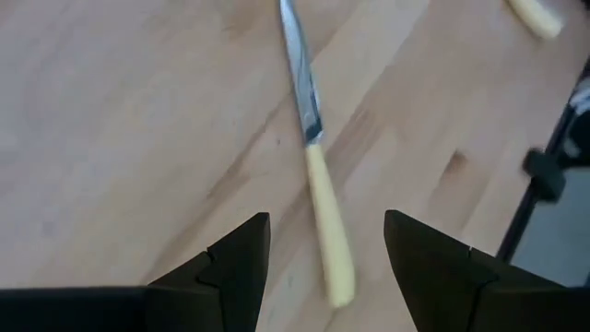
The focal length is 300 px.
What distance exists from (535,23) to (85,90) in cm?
38.7

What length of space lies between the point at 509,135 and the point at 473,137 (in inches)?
1.82

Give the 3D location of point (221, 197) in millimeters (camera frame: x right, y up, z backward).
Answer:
(-47, -18, -186)

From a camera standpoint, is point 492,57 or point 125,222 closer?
point 125,222

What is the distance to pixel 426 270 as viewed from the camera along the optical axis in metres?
0.077

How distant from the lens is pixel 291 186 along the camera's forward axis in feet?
0.661

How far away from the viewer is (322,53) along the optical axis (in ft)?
0.703

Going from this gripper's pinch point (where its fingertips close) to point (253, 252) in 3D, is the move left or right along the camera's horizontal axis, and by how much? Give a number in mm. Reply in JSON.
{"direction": "left", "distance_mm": 22}

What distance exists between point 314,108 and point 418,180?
0.102 m

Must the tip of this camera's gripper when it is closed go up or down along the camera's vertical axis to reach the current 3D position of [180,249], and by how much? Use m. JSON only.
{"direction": "down", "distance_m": 0.029}

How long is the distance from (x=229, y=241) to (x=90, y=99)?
0.141m

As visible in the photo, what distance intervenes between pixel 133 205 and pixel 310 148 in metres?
0.115

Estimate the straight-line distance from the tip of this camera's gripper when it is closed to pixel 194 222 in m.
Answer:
0.101

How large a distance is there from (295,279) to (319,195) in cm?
5.8

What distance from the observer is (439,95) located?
0.820 feet

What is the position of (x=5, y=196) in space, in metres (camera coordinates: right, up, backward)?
(-0.148, -0.014, -0.150)

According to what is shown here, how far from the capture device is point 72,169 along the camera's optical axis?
160mm

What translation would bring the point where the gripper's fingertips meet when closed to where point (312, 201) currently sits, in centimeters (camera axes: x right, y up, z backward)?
(0.1, -0.3, -9.7)

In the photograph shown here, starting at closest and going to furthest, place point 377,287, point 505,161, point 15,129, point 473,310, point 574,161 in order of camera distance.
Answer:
1. point 473,310
2. point 15,129
3. point 377,287
4. point 505,161
5. point 574,161

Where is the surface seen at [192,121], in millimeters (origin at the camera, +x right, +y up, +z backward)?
(-64, 29, -182)

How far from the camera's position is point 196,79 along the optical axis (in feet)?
0.604

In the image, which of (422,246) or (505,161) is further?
(505,161)

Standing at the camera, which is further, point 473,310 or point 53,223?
point 53,223

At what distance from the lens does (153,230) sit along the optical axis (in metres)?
0.172

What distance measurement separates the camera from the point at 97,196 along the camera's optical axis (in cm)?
16.3

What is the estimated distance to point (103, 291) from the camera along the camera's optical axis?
3.6cm

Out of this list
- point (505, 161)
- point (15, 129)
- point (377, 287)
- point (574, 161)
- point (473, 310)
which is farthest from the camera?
point (574, 161)
